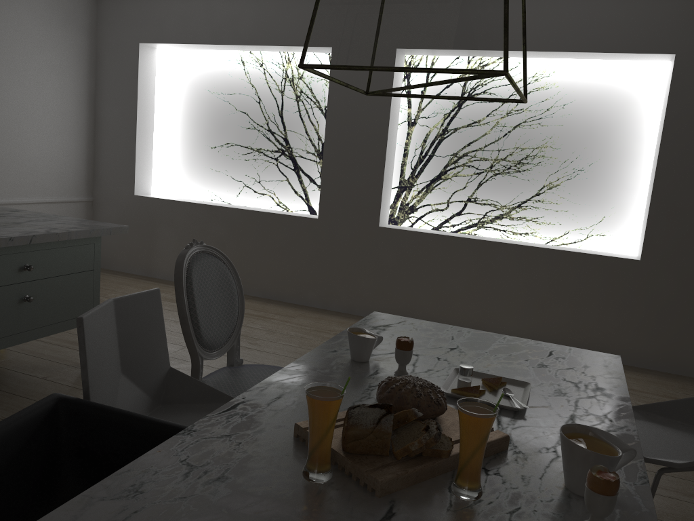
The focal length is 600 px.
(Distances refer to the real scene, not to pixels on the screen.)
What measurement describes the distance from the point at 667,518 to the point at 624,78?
3011 mm

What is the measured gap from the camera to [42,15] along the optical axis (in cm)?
461

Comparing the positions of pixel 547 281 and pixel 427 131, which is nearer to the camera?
pixel 547 281

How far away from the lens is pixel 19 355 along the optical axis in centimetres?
311

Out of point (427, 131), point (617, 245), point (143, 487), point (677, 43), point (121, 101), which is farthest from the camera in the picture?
point (121, 101)

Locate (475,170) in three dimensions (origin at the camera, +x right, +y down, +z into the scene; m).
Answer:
(0.97, -0.68, 4.52)

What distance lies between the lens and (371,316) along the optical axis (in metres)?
2.22

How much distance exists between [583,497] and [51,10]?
5101 millimetres

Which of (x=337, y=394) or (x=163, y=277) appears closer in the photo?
(x=337, y=394)

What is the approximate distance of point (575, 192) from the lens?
4287mm

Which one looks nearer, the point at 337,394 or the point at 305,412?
the point at 337,394

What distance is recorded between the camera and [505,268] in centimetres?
413

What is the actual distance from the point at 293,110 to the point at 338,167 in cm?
86

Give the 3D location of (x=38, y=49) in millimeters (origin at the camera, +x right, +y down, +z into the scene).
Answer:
(-2370, -1625, 4625)

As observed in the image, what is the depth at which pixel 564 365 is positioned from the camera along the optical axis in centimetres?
184

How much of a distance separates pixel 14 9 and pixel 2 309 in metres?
2.95

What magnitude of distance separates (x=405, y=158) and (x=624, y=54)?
5.46ft

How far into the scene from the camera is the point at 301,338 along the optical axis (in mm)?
3830

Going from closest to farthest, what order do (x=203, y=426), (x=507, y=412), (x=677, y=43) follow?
(x=203, y=426), (x=507, y=412), (x=677, y=43)

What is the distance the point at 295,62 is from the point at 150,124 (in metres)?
1.40

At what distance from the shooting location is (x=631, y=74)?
4074 millimetres

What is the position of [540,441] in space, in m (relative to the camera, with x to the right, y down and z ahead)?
(0.42, 0.39, 1.29)

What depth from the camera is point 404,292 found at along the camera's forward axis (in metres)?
4.41
